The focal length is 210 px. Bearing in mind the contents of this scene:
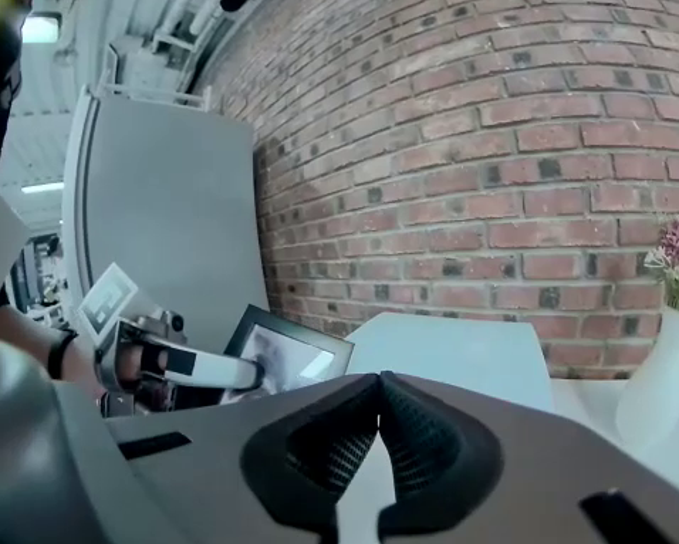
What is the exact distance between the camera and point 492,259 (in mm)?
348

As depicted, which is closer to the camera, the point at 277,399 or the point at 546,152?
the point at 277,399

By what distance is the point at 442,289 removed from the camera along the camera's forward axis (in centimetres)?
42.7

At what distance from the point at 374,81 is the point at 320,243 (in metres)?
0.472

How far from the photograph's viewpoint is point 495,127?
0.956 ft

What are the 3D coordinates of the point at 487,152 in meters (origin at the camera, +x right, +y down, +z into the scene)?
(0.274, -0.230, 0.313)

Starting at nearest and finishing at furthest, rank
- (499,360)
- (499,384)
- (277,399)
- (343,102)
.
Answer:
(277,399) → (499,384) → (499,360) → (343,102)

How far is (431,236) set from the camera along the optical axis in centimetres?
42.1

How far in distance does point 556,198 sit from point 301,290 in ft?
2.420

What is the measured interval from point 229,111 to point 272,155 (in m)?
0.604

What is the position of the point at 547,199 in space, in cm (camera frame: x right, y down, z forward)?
(36.2, -13.0, 26.0)

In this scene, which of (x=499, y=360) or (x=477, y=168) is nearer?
(x=499, y=360)

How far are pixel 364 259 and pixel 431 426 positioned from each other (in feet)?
1.619

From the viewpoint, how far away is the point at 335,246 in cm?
60.7

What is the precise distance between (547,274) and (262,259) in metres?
0.933

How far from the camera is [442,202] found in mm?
393

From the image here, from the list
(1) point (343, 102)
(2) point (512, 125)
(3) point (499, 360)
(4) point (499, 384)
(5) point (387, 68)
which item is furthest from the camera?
(1) point (343, 102)

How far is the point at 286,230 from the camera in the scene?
748 mm

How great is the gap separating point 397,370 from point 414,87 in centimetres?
57.5

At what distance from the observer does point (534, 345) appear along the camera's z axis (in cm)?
24.3

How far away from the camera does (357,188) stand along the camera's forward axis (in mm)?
525

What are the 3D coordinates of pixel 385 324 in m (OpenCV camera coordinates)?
(0.096, 0.113, 0.443)

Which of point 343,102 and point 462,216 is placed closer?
point 462,216
